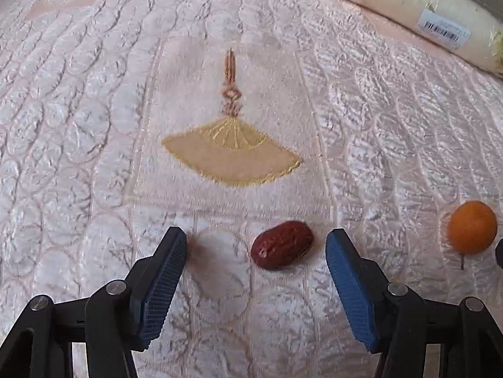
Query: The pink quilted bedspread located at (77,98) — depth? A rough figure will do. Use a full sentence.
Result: Relative to the camera, the pink quilted bedspread sits at a depth of 16 cm.
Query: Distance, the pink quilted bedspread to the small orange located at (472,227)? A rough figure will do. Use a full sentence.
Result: The actual distance between the pink quilted bedspread and the small orange is close to 26 cm.
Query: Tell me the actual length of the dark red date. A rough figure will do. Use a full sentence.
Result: A ruler laid along the dark red date would read about 3 cm.
